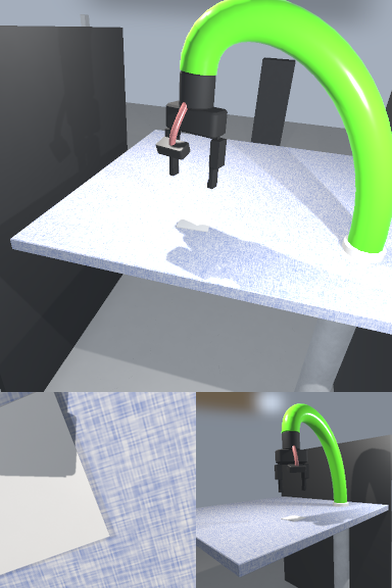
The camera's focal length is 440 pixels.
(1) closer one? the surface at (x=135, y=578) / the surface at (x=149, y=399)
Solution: the surface at (x=149, y=399)
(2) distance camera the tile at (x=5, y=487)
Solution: 0.20 meters
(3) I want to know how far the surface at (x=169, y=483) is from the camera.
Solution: 0.21 meters
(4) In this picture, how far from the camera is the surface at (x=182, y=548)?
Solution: 0.23 meters
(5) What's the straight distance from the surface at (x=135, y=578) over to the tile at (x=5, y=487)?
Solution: 0.08 meters
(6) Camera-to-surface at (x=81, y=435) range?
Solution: 0.20 meters
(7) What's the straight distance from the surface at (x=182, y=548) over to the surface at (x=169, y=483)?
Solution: 0.04 meters
